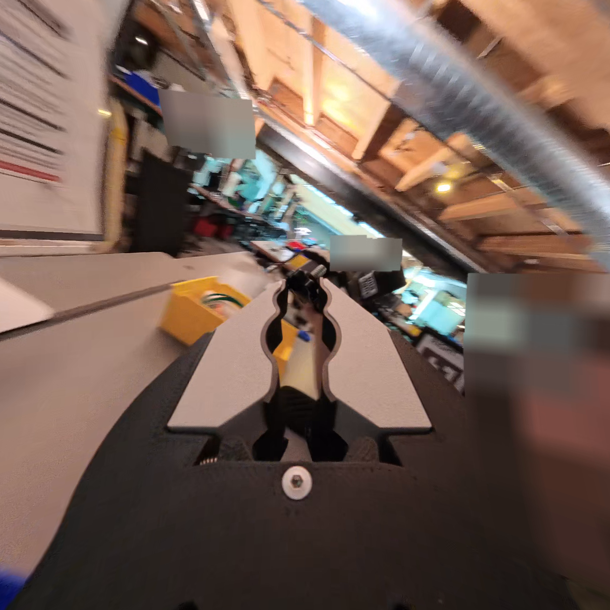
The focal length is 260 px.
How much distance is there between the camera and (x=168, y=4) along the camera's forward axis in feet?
12.150

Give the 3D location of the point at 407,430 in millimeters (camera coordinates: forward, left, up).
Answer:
(63, -25, -31)

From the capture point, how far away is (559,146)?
2.058m

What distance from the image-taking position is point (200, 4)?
10.951ft

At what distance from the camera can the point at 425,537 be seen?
43 millimetres

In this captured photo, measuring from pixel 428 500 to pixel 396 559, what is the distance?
1.1 centimetres

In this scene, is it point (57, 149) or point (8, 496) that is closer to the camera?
point (8, 496)

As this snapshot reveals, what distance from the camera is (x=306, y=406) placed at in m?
0.579

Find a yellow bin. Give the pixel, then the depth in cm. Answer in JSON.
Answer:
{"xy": [191, 313], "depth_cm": 52.3}

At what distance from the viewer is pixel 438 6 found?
6.569 feet

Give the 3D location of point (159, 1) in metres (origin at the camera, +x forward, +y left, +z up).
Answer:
(4.007, 2.286, 4.758)

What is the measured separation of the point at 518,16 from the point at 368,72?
2608mm

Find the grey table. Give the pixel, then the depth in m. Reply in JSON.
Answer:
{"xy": [82, 363], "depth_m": 0.370}

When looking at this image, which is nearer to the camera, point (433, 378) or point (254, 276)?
point (433, 378)

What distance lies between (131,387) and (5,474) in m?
0.155

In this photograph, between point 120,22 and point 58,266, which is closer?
point 58,266

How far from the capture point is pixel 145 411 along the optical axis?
6.8 cm

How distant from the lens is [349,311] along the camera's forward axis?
105 millimetres

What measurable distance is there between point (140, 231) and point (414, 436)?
114.9 centimetres
